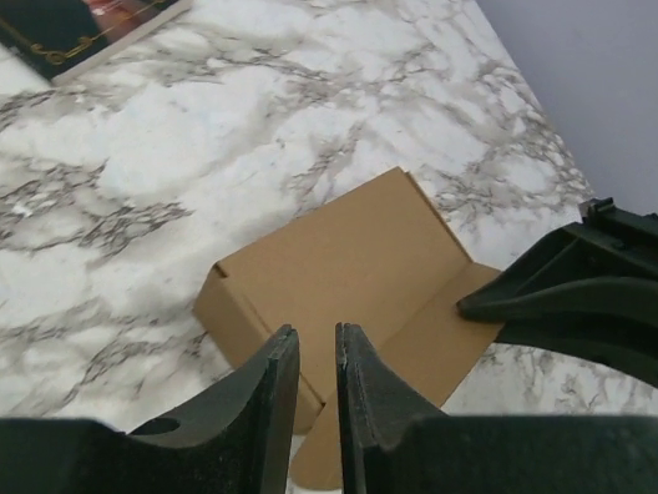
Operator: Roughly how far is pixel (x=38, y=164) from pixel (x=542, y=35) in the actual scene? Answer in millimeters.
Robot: 674
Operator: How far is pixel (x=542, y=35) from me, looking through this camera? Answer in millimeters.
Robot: 695
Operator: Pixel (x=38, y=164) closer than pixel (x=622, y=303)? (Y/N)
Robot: N
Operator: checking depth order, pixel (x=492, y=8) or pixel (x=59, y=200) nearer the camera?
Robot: pixel (x=59, y=200)
